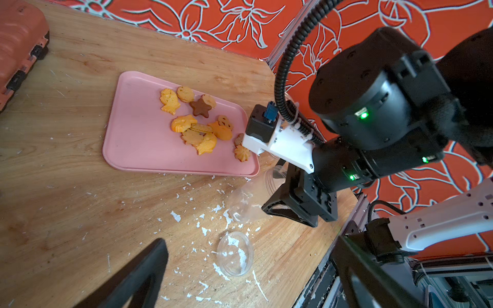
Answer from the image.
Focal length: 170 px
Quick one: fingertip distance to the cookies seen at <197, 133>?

Something like 0.315 meters.

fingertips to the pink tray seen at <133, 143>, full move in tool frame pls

Shift 0.205 meters left, 0.042 meters down and 0.213 meters forward.

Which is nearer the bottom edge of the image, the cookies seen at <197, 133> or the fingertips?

The fingertips are nearer the bottom of the image than the cookies seen at <197, 133>.

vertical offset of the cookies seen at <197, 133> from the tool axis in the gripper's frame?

For the arm to point straight at the cookies seen at <197, 133>, its up/down shift in the gripper's frame is 0.053 meters down.

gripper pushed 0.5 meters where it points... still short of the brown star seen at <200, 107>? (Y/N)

N.

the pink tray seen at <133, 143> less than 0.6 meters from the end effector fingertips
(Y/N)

Y.

